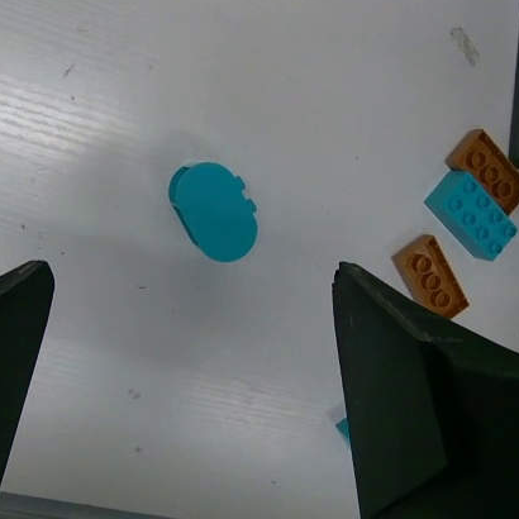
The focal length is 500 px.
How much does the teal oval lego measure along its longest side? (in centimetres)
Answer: 6.3
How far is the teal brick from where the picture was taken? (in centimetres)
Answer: 34.6
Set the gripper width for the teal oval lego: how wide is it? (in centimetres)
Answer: 4.1
